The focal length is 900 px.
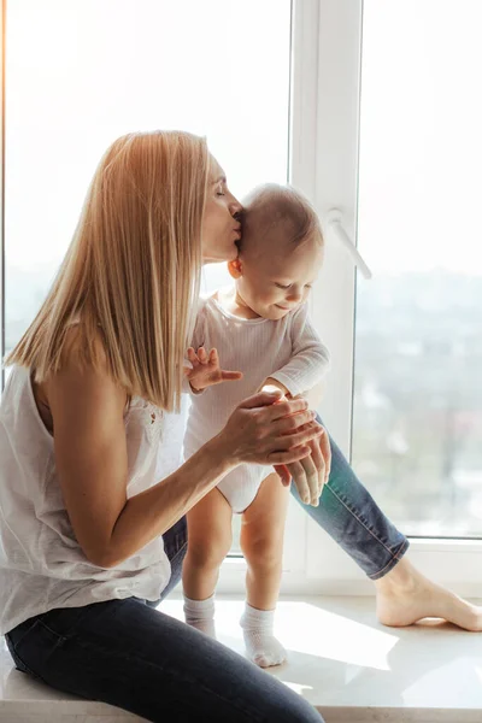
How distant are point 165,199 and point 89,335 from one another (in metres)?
0.24

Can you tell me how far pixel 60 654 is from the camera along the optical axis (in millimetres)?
1331

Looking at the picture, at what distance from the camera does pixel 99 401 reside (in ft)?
4.10

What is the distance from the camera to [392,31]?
1.77 metres

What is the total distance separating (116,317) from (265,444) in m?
0.28

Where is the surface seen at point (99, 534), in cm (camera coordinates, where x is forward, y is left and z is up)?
(128, 20, -24)

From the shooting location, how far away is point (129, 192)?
1.32m

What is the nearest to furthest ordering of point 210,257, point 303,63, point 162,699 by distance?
1. point 162,699
2. point 210,257
3. point 303,63

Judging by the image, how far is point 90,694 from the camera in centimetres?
134

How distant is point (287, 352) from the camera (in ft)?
5.28

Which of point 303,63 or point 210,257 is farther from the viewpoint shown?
point 303,63

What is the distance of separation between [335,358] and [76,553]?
0.74 metres

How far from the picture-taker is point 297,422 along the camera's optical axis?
1.32m

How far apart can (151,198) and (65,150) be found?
557 mm

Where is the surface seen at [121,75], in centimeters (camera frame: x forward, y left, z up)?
(178, 24, 56)

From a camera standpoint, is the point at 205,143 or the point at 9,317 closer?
the point at 205,143

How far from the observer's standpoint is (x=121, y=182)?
1330 millimetres

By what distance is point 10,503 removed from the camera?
1.34m

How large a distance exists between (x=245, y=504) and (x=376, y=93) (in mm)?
848

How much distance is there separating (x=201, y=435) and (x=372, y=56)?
0.82 metres

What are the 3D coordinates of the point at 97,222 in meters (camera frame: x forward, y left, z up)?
(1.32, 0.21, 0.20)

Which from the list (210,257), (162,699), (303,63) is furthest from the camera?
(303,63)

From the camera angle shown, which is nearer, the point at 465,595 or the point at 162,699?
the point at 162,699
